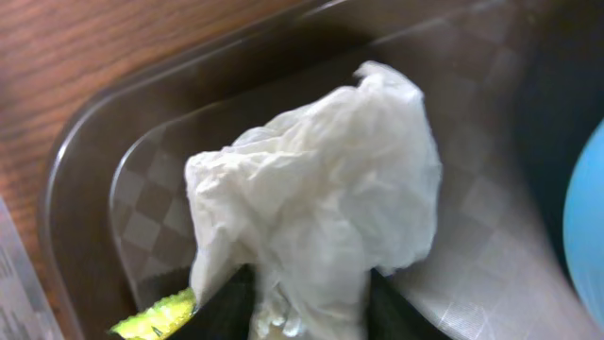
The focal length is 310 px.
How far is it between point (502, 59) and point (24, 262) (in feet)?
0.59

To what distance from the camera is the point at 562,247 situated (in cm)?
9.4

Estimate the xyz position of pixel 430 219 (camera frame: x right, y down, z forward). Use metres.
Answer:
(0.036, 0.014, 0.088)

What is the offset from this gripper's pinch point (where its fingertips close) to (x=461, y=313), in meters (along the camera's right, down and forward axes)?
(0.052, 0.013, 0.005)

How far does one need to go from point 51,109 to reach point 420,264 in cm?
14.5

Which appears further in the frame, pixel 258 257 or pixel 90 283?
pixel 90 283

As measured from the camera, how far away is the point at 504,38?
0.09m

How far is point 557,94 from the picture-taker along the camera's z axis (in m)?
0.09

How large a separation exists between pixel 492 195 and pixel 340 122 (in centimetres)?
5.6

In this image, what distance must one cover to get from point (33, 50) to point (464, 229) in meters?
0.17

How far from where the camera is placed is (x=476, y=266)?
0.10 metres

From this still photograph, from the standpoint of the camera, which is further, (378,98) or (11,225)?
(11,225)

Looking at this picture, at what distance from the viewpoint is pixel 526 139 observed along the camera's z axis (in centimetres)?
9.3

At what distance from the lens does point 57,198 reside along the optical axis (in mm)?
103

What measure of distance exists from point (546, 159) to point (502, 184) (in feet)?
0.05

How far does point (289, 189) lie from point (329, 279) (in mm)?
25

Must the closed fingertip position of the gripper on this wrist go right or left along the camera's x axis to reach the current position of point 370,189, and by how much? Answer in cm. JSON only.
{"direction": "right", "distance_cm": 1.8}

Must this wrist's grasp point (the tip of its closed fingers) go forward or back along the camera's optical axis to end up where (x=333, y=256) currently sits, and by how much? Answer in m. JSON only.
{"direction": "back", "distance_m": 0.017}

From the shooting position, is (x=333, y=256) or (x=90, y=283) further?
(x=90, y=283)

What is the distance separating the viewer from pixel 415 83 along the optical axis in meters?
0.10

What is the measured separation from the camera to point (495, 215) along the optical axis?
0.316 ft

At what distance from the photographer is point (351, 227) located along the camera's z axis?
0.262 feet

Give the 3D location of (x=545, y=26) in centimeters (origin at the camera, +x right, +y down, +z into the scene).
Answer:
(7.2, -4.3, 9.0)

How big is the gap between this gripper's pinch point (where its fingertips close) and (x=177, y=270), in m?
0.05

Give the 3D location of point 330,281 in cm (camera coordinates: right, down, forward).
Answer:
(0.7, 2.8, 7.9)
